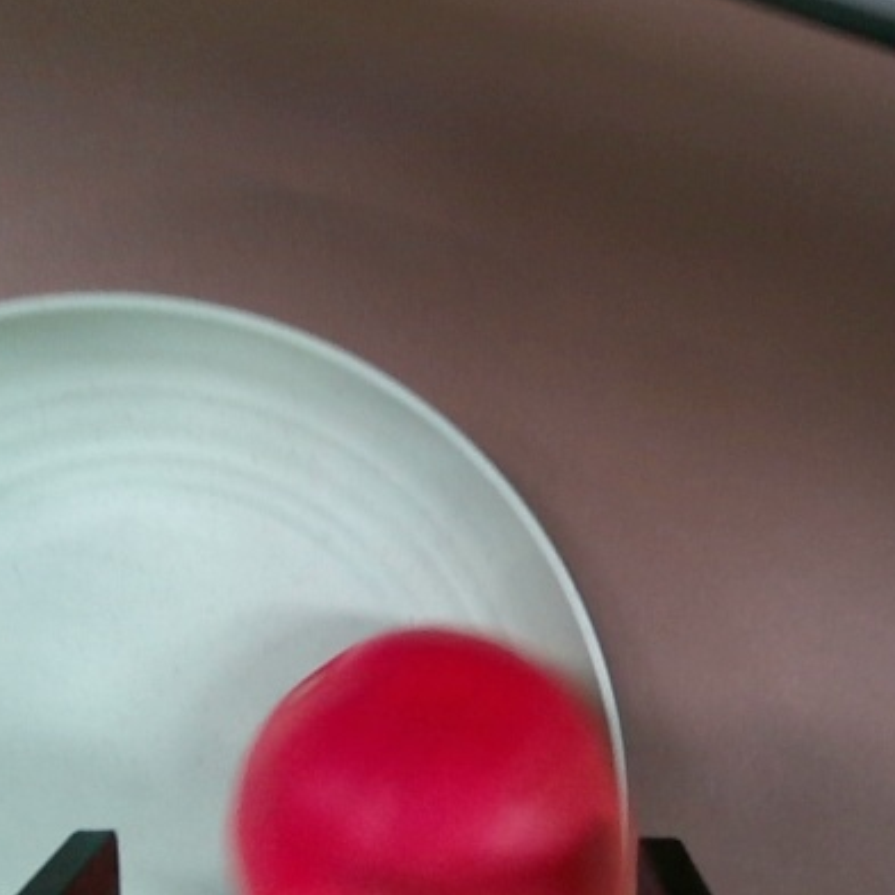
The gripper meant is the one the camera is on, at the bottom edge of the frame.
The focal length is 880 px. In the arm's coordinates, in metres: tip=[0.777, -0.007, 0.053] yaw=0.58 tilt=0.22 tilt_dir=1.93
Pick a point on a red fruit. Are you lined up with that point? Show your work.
Red fruit: pixel (433, 871)
Spot straight below the gripper: (385, 857)
Gap right in the image ≈ 0.009 m
Gap up in the image ≈ 0.000 m
Image right, in the arm's axes = (cos(yaw), sin(yaw)) = (cos(0.58), sin(0.58)) = (0.836, 0.548)
Image up, in the arm's axes = (-sin(yaw), cos(yaw)) = (-0.548, 0.836)
Move = gap right · image right + gap up · image up = 0.009 · (0.836, 0.548) + 0.000 · (-0.548, 0.836) = (0.008, 0.005) m
Goal = tip + move = (0.777, -0.007) + (0.008, 0.005) = (0.785, -0.002) m
Length of the move = √(0.008² + 0.005²) = 0.009 m
Lined up (within 0.02 m)? 0.009 < 0.02, so yes
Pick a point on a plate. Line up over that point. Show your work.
Plate: pixel (51, 579)
Spot straight below the gripper: (385, 857)
Gap right in the image ≈ -0.080 m
Gap up in the image ≈ 0.055 m
Image right, in the arm's axes = (cos(yaw), sin(yaw)) = (cos(0.58), sin(0.58)) = (0.836, 0.548)
Image up, in the arm's axes = (-sin(yaw), cos(yaw)) = (-0.548, 0.836)
Move = gap right · image right + gap up · image up = -0.080 · (0.836, 0.548) + 0.055 · (-0.548, 0.836) = (-0.097, 0.002) m
Goal = tip + move = (0.777, -0.007) + (-0.097, 0.002) = (0.680, -0.005) m
Length of the move = √((-0.097)² + 0.002²) = 0.097 m
Lined up to begin with (within 0.02 m)? 0.097 ≥ 0.02, so no
